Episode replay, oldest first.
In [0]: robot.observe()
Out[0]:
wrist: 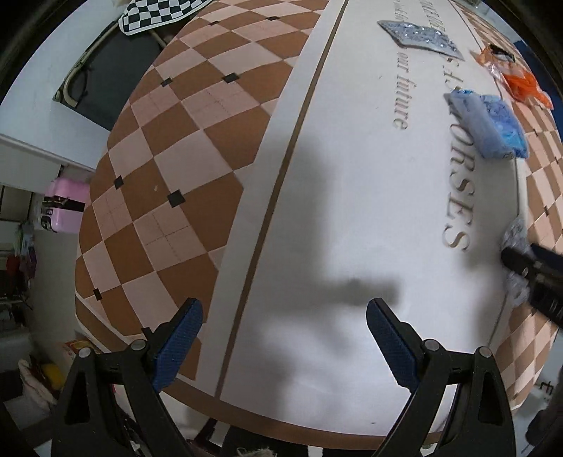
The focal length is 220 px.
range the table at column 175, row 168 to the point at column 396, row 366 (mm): 194
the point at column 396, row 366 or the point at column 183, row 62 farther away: point at column 183, row 62
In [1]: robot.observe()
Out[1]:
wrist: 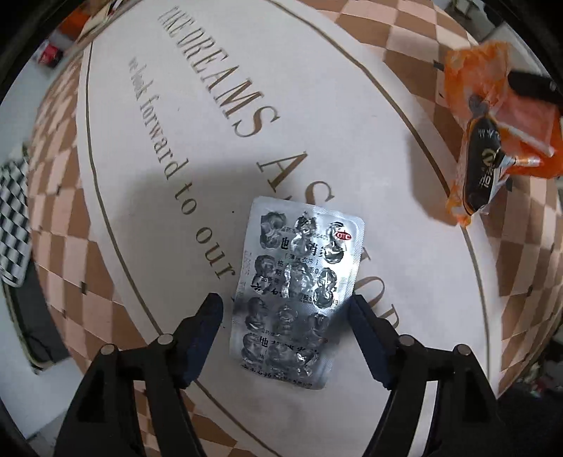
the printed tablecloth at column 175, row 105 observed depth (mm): 138
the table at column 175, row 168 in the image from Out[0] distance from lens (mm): 156
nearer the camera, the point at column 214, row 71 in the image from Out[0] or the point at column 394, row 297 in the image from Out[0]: point at column 394, row 297 in the image from Out[0]
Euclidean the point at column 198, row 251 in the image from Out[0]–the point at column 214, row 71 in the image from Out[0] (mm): 180
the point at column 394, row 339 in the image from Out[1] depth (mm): 73
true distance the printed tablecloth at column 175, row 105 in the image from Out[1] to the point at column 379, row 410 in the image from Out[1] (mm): 301
